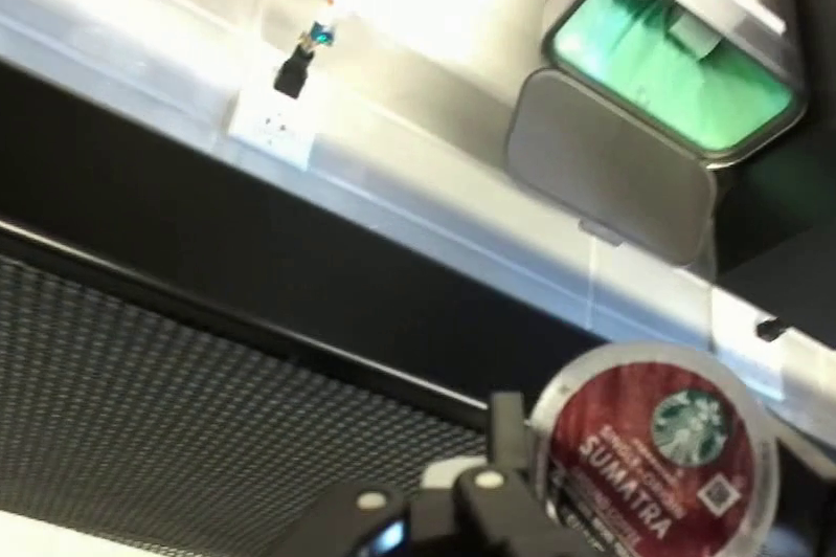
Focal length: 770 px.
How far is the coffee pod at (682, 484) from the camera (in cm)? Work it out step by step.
Real span ~ 5.0 cm
Opposite edges: (564, 367), (755, 556)
Span in pixels = sqrt((755 - 564)**2 + (556 - 367)**2) = 269 px
Distance = focal length * real span / span in pixels = 770 * 5.0 / 269 = 14.3 cm
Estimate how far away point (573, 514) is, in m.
0.148
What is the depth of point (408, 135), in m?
0.735
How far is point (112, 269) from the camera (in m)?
0.206
